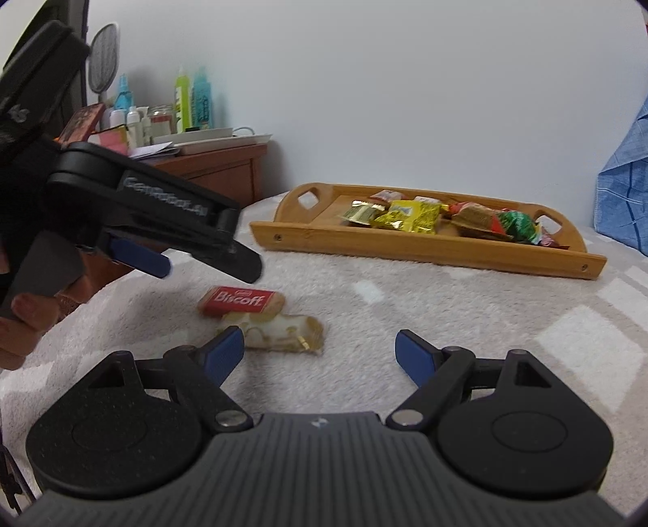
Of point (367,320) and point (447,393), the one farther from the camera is point (367,320).
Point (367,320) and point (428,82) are 57.7 cm apart.
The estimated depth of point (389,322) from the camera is 19.3 cm.
